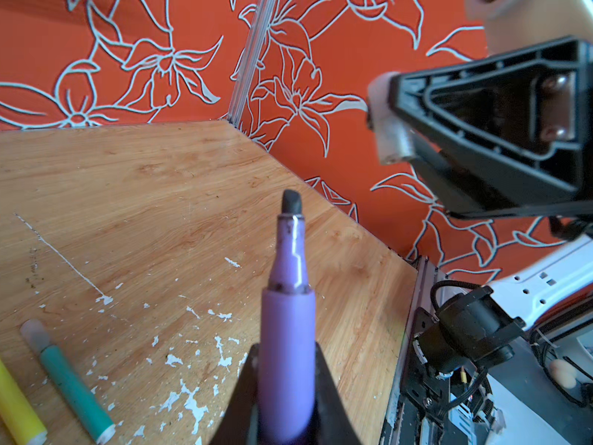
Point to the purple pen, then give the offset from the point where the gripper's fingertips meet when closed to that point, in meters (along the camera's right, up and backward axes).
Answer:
(287, 327), offset (0.005, 0.024, 0.034)

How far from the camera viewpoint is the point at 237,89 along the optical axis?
806mm

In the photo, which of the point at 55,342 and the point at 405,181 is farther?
the point at 405,181

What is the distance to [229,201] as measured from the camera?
1.696ft

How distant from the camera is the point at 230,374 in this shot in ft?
0.967

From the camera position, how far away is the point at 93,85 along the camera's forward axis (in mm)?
477

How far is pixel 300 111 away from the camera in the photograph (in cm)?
75.2

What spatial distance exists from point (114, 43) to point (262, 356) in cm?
65.3

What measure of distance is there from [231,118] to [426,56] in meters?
0.589

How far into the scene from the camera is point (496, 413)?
43.4cm

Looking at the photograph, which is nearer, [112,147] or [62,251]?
[62,251]

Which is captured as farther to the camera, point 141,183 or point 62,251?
point 141,183

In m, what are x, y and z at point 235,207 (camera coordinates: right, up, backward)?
(-0.128, 0.031, -0.513)

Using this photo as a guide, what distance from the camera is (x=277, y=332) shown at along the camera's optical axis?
6.2cm

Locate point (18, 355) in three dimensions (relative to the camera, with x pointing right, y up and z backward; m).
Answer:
(-0.265, -0.118, -0.223)

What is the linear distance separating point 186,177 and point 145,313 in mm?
294

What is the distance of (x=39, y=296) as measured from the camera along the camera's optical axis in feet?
0.850

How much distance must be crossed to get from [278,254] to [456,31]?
69.5 centimetres
